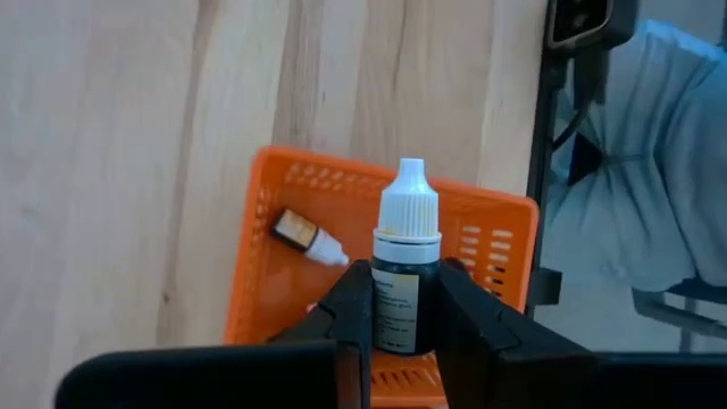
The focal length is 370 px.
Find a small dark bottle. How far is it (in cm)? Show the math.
Position in the image: (407, 236)
Endpoints: (399, 353), (411, 159)
Apparent size = √((411 − 399)² + (353 − 159)²) = 194 px
Actual size ≈ 4.8 cm
Depth = focal length × actual size ÷ apparent size = 370 × 4.8 ÷ 194 = 9.2 cm
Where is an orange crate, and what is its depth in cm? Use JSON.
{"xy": [329, 186], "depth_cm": 20.7}
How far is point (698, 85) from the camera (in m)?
0.612
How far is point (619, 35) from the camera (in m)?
0.232
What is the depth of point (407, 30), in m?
0.237
